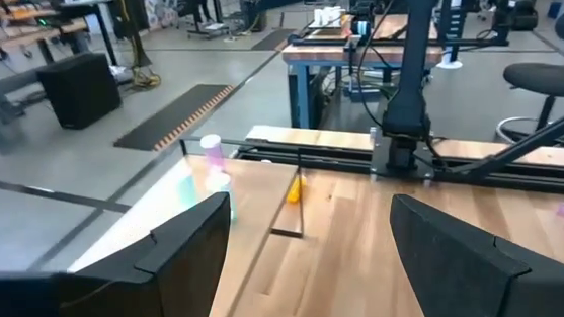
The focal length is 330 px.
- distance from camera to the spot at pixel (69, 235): 5.9 ft
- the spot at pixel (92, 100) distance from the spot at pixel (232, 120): 4.2 ft
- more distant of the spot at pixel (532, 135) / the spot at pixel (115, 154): the spot at pixel (115, 154)
